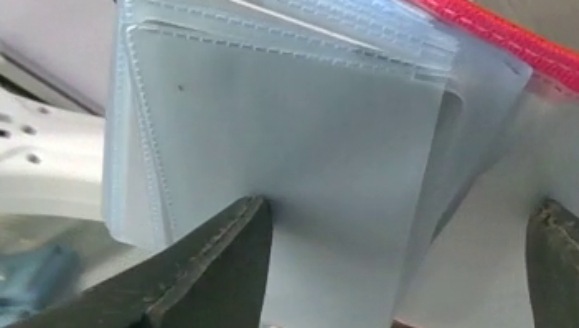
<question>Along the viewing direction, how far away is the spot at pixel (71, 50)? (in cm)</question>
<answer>Close to 76.0 centimeters.</answer>
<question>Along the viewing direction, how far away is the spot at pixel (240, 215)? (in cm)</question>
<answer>Close to 13.5 centimeters.</answer>
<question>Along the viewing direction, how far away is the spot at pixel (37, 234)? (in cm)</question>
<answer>Close to 90.2 centimeters.</answer>
